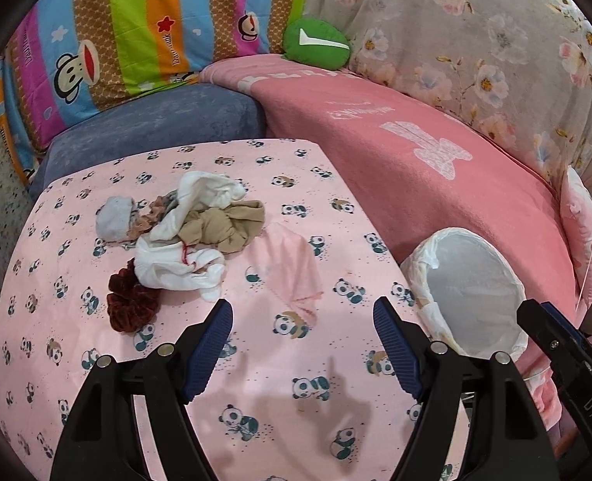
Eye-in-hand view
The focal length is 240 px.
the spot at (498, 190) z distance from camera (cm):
41.5
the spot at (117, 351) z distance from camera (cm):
17.4
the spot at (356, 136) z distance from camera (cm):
46.3
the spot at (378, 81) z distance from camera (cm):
94.0
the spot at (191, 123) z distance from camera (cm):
56.1
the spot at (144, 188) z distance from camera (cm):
32.1
